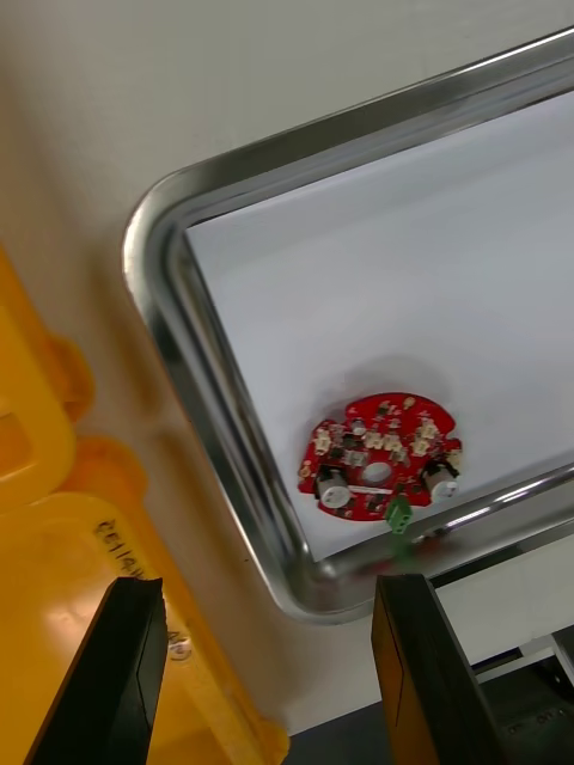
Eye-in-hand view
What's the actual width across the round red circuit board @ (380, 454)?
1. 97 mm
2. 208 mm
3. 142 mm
1
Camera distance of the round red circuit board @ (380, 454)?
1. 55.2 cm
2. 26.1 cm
2
